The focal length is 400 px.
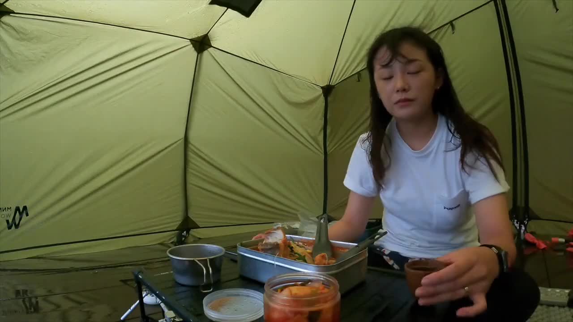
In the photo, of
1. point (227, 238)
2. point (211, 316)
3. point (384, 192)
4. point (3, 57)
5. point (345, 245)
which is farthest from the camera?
point (227, 238)

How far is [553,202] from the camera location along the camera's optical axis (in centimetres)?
247

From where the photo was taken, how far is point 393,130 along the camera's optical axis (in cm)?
113

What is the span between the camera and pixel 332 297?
583 millimetres

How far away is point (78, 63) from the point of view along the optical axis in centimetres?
206

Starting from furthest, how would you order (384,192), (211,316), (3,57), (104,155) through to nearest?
(104,155), (3,57), (384,192), (211,316)

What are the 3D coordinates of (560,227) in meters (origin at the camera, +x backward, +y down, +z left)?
(-2.48, 0.41, -1.69)

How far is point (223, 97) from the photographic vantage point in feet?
8.33

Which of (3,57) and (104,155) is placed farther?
(104,155)

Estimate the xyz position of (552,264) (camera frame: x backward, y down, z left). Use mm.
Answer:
(-2084, 534, -1376)

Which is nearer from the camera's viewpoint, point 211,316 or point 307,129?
point 211,316

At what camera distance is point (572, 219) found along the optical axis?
96.3 inches

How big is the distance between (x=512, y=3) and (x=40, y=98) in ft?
8.32

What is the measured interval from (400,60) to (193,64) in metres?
1.64

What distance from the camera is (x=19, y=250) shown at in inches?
80.8

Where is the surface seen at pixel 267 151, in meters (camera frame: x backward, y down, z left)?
(-2.78, -0.06, 0.13)

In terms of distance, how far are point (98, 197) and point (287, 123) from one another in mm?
1295

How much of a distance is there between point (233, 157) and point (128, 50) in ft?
2.98

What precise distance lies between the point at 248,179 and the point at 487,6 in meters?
1.78

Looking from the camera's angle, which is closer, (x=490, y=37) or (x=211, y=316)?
(x=211, y=316)

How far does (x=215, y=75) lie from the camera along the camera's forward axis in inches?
96.8

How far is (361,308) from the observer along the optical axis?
2.32 ft

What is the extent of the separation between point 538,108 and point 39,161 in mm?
2825
